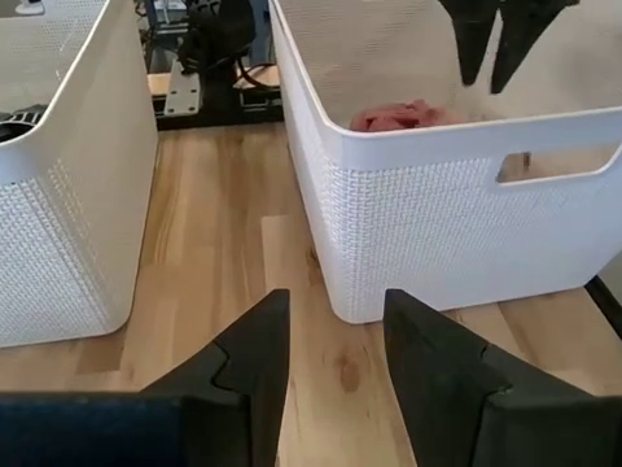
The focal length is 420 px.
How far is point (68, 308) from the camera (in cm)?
33.7
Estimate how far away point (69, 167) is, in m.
0.268
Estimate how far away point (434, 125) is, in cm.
44.6
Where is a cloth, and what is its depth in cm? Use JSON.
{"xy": [391, 117], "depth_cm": 44.2}
